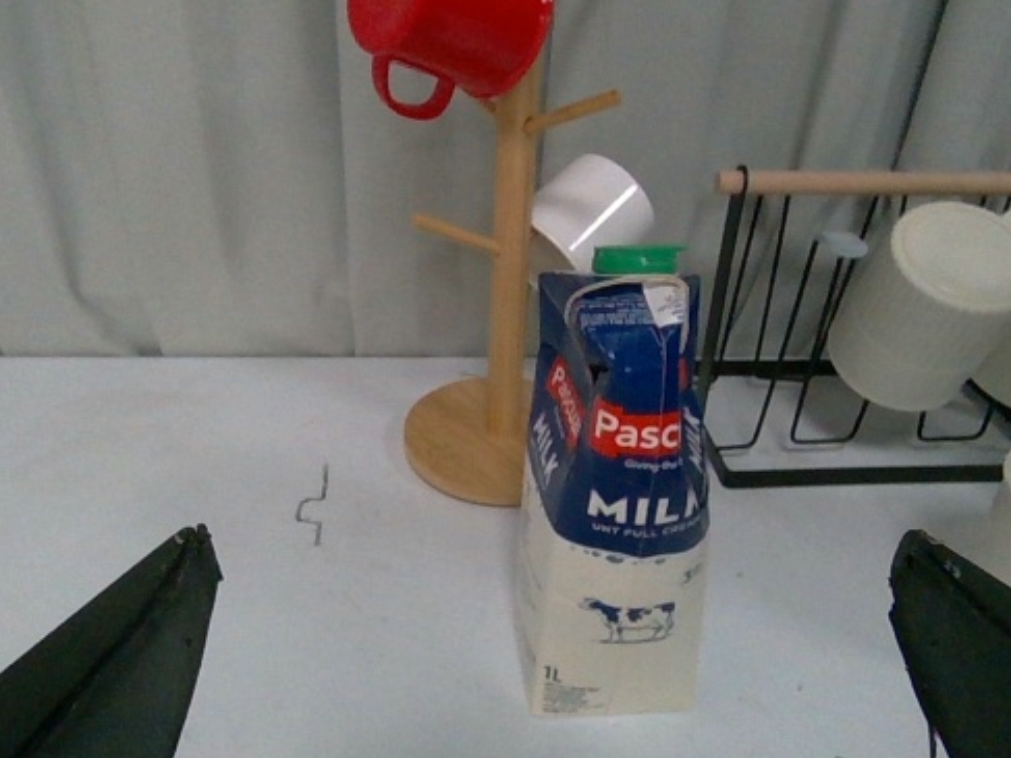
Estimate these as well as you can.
(1) If you measured the cup seen at (935, 295) with a tape, what would you get along its longest side?
(a) 0.18 m
(b) 0.29 m
(c) 0.45 m
(d) 0.12 m
Solution: (d) 0.12 m
